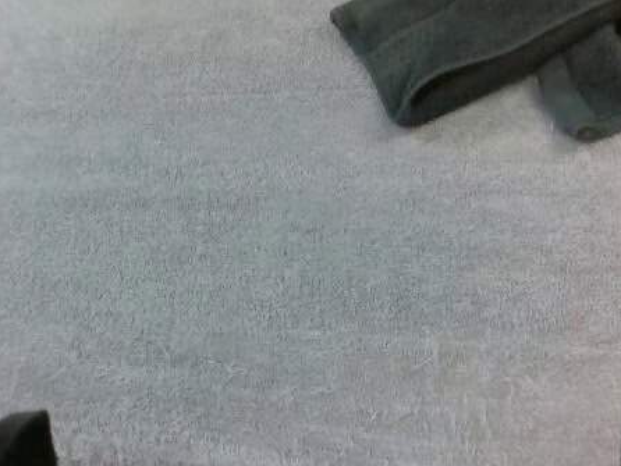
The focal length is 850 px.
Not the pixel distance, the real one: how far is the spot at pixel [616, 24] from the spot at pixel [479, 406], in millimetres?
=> 224 mm
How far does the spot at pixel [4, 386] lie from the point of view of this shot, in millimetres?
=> Looks like 497 mm.
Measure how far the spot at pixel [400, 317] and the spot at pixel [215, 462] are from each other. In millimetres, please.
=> ~123 mm
